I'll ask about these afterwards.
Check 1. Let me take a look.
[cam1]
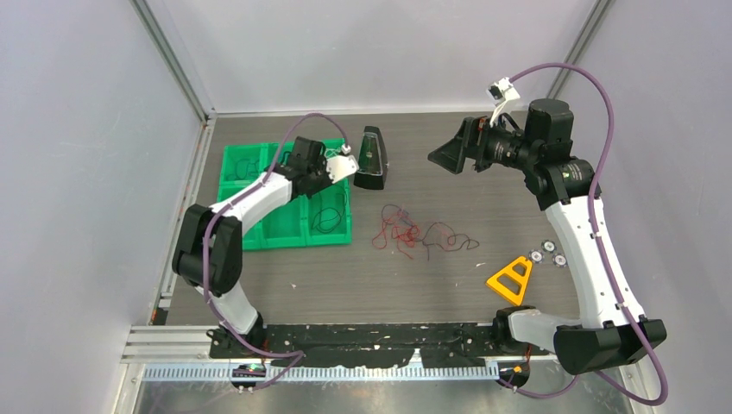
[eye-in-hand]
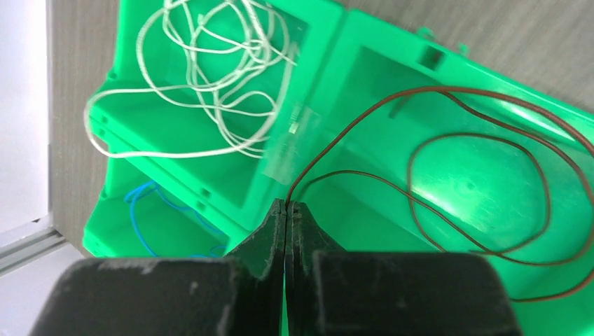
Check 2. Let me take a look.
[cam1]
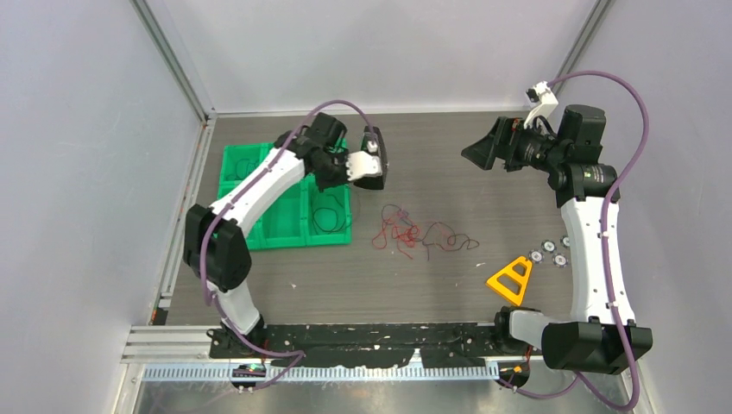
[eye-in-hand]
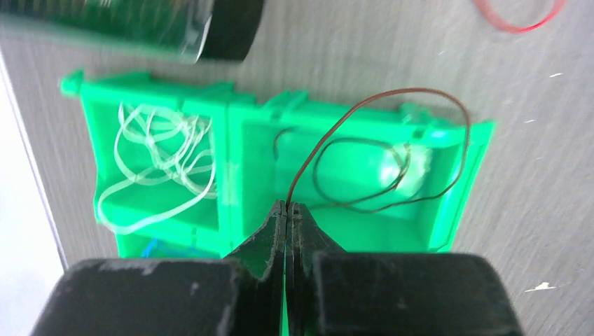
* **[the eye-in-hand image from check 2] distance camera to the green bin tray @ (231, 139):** 21.2 cm
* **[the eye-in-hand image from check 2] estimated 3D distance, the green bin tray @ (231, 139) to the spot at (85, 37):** 9.8 cm
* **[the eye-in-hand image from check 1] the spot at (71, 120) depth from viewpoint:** 35.3 cm
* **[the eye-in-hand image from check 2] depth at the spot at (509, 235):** 27.2 cm
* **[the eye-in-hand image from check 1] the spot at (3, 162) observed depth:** 38.7 cm
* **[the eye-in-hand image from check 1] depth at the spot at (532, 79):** 15.3 cm
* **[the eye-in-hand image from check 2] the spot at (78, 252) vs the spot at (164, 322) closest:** the spot at (164, 322)
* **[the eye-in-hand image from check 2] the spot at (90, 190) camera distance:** 39.1 cm
